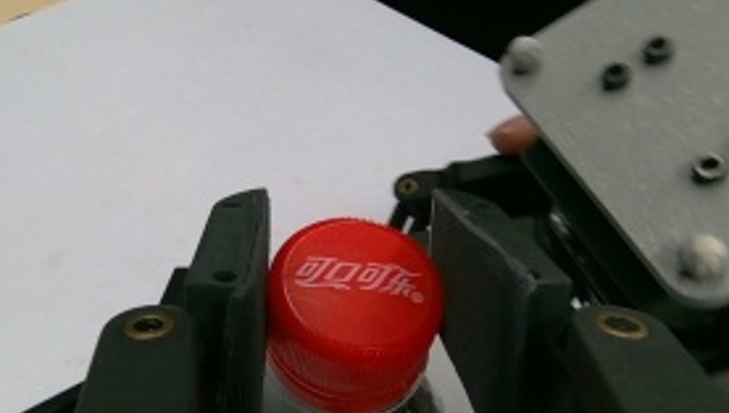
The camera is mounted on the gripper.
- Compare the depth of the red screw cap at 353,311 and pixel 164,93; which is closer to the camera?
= red screw cap at 353,311
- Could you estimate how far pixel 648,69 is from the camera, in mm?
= 99
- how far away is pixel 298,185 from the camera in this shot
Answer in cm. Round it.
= 37
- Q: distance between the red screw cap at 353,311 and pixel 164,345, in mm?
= 38
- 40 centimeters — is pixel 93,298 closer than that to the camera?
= Yes
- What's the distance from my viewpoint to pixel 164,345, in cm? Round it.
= 7
